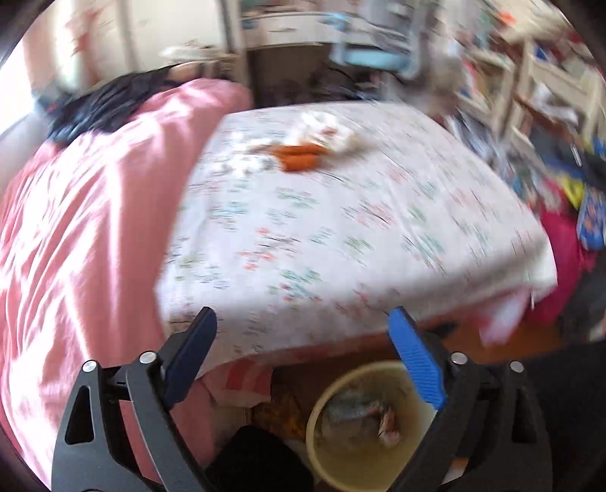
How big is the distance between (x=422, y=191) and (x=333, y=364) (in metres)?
0.403

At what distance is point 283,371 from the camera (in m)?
0.455

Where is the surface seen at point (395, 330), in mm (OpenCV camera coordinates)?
(45, 41, 101)

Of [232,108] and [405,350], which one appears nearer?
[405,350]

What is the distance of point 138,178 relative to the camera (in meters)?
0.245

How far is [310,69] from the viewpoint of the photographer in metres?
1.367

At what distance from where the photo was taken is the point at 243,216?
24.2cm

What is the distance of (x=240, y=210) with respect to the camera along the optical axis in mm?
250

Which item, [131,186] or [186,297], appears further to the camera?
[131,186]

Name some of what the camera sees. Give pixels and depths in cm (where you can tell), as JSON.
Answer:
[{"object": "yellow bin", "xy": [341, 466]}, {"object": "milk carton", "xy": [352, 411], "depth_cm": 37.9}]

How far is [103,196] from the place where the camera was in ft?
0.715

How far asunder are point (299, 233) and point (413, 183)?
170mm

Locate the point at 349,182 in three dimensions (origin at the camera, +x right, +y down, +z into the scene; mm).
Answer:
(59, -78, 275)

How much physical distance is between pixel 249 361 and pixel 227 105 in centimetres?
60.9

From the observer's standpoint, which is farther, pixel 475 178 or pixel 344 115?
pixel 344 115

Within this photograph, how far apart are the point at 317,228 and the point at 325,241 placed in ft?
0.064

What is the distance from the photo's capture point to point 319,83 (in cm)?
136.6

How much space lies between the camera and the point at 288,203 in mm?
253
